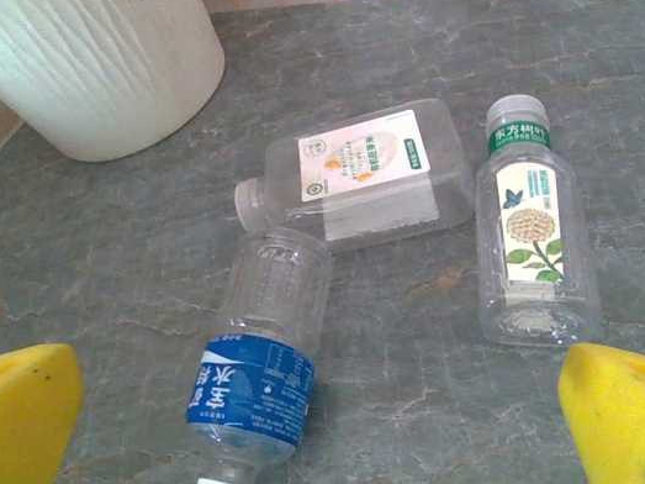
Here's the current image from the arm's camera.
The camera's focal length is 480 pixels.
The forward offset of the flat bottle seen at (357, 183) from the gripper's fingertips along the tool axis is 8.6 inches.
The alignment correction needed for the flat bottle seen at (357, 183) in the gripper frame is 1.0 inches right and 2.6 inches down.
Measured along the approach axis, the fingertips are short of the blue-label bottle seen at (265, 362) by 4.6 inches.
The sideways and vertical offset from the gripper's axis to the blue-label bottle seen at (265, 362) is 1.1 inches left and 4.7 inches down.
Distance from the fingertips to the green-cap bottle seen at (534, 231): 7.7 inches.
